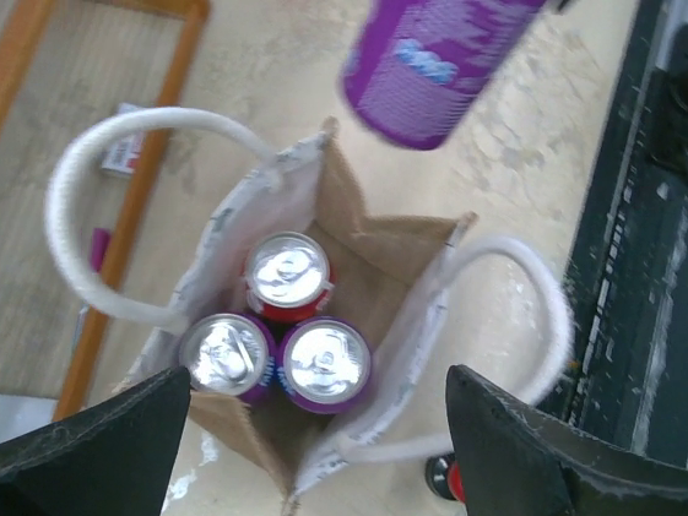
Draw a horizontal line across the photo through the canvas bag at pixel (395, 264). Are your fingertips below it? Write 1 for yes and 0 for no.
1
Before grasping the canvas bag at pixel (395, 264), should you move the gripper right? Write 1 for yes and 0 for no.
1
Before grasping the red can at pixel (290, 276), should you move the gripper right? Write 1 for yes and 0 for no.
0
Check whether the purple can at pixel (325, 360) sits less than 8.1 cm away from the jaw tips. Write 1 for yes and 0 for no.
0
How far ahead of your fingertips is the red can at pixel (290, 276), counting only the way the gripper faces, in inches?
around 5.7 in
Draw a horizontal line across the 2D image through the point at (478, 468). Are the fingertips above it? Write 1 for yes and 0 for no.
1
